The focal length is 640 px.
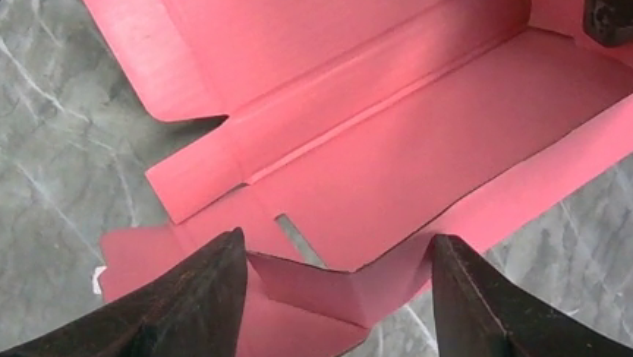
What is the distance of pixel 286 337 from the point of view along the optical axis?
15.4cm

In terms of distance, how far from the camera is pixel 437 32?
220 mm

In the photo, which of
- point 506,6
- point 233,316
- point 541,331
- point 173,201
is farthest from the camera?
point 506,6

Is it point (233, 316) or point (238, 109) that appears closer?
point (233, 316)

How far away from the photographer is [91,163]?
0.215 meters

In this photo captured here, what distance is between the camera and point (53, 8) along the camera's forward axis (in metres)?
0.204

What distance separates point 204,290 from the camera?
11.2 cm

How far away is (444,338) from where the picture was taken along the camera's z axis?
0.118 metres

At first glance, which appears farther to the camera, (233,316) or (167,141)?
(167,141)

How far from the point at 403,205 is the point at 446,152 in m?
0.025

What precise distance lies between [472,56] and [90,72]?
0.428 ft

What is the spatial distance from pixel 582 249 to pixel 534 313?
186mm

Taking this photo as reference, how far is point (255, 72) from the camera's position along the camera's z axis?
20.3cm

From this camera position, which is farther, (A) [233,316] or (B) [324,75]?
(B) [324,75]

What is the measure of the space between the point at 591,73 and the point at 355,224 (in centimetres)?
9.2

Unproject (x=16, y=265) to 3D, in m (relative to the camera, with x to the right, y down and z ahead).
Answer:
(-0.098, 0.029, 0.216)

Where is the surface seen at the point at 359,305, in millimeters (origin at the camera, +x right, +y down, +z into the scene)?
(10, 29, 145)

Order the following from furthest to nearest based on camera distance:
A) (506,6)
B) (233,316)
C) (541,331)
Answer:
(506,6)
(233,316)
(541,331)

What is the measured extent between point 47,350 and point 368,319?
0.080 m

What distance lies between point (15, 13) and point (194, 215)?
8.3 centimetres

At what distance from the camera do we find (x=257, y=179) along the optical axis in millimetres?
211

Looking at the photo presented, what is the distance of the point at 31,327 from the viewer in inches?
8.65

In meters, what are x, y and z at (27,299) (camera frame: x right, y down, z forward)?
(-0.096, 0.040, 0.218)
